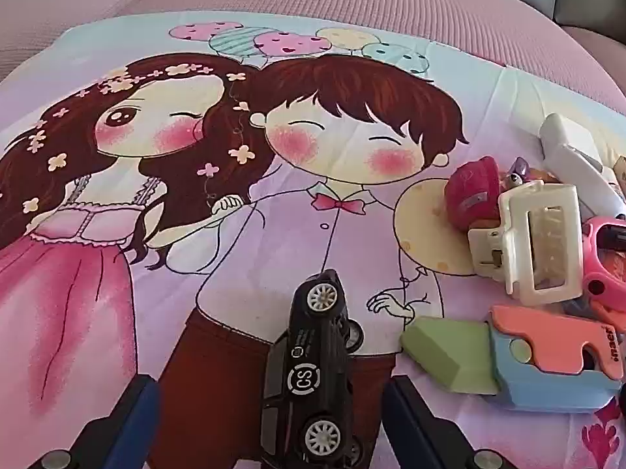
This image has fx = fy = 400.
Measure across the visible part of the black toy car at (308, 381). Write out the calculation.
Physical size ~ 2.6 cm
Edges: (265, 381), (349, 381)
Size in pixels = 349 - 265 = 84 px
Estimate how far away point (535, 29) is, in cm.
42.2
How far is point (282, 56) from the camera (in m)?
0.268
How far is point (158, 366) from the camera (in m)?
0.140
